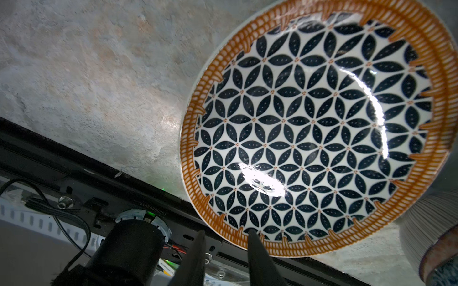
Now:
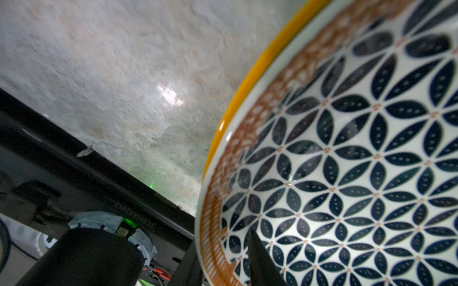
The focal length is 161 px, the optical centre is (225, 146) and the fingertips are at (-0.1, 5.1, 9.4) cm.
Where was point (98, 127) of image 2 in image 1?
[123, 158]
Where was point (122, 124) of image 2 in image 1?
[136, 153]
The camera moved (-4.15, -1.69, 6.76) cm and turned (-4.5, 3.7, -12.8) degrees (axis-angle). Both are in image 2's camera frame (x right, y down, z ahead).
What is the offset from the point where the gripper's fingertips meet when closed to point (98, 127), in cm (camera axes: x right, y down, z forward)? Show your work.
Same point in image 1: (123, 158)
Lens distortion: small
With the camera's turn undone = (123, 158) rotated by (4.5, -3.7, 12.8) degrees = (109, 121)
Disparity in x = 109 − 98 = 11 px
Pixels from centre = 109 − 225 = -116 px
Depth = (focal length × move right − pixels from centre × move ahead) / disparity = (161 × (-4.15) − (-116) × 6.76) / 11 = (-668.15 − (-784.16)) / 11 = 116.01 / 11 = 10.5 cm
Right of the camera = (x − centre x) × depth / focal length = (98 − 225) × 10.5 / 161 = -8.3 cm
Down from the camera = (y − centre y) × depth / focal length = (127 − 146) × 10.5 / 161 = -1.2 cm
Offset = (right, down, depth) − fingertips = (-8.3, -1.2, 10.5) − (-0.1, 5.1, 9.4) = (-8.2, -6.3, 1.1) cm
If I closed now, would that point be between the fingertips? no
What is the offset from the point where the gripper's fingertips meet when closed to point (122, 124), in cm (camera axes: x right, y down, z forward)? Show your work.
Same point in image 1: (136, 153)
Lens distortion: small
With the camera's turn undone = (136, 153) rotated by (4.5, -3.7, 12.8) degrees = (124, 119)
Disparity in y = 119 − 124 = -5 px, too small to triangulate
Depth ≈ 9.8 cm
Right of the camera = (x − centre x) × depth / focal length = (122 − 225) × 9.8 / 161 = -6.3 cm
Down from the camera = (y − centre y) × depth / focal length = (124 − 146) × 9.8 / 161 = -1.3 cm
Offset = (right, down, depth) − fingertips = (-6.3, -1.3, 9.8) − (-0.1, 5.1, 9.4) = (-6.2, -6.4, 0.4) cm
If I closed now, would that point be between the fingertips? no
